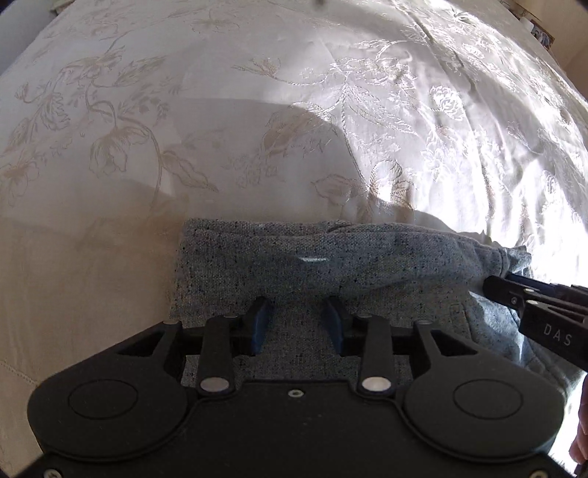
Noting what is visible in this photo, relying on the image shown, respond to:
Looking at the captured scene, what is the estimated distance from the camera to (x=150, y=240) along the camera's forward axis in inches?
7.15

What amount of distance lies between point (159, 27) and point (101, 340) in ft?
1.395

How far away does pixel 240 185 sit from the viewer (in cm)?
20.9

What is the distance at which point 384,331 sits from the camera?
3.55 inches

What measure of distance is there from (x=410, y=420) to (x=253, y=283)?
12.2 cm

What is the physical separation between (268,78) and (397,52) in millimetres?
212

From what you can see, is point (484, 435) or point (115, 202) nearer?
point (484, 435)

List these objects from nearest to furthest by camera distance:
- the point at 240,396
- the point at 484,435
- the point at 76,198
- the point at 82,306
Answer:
the point at 484,435 → the point at 240,396 → the point at 82,306 → the point at 76,198

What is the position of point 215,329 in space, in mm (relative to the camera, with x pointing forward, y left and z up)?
(92, 29, -32)

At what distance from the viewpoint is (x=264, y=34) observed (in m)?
0.287

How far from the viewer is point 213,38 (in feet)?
0.906

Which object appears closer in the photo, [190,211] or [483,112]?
[190,211]

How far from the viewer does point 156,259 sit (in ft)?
0.584

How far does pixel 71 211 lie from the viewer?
0.177 metres

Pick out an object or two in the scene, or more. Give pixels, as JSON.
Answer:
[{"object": "folded speckled grey-blue fabric pants", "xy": [331, 257]}]

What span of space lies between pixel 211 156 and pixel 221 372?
0.623 ft

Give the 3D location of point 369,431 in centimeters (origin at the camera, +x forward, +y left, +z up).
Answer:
(4.4, -1.5, -3.9)

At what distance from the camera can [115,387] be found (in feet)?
0.163
